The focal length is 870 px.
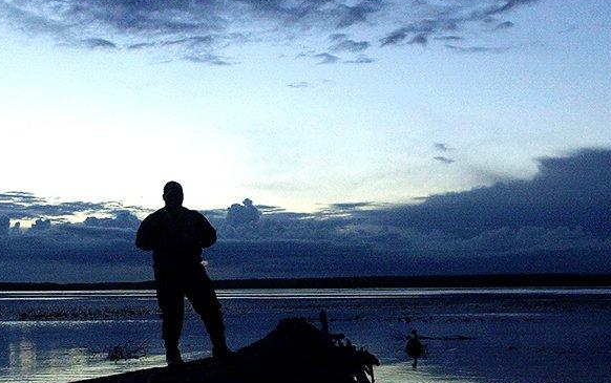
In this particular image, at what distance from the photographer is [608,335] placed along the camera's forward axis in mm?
40059

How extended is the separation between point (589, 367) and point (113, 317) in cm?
4331

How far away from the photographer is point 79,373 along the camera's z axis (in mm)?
23087

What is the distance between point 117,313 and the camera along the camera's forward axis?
7136 centimetres

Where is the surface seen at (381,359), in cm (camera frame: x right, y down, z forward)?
(245, 556, 2903)

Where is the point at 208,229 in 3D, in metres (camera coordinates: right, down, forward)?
(-1.32, 0.52, 11.73)

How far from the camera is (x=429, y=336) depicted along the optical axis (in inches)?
1625

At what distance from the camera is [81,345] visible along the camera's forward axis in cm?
3420

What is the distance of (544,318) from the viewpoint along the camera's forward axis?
57225 millimetres

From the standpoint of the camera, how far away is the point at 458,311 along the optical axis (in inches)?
2838

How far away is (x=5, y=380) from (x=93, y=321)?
35588 millimetres

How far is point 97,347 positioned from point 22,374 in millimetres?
10584

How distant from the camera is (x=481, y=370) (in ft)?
82.4

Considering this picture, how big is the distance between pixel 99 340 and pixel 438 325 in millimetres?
20781

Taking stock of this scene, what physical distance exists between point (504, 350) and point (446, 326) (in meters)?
17.0

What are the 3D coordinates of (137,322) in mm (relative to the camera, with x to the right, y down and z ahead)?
(-10844, 8484, 54859)

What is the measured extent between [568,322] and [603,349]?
2012cm

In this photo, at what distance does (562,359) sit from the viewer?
92.9ft
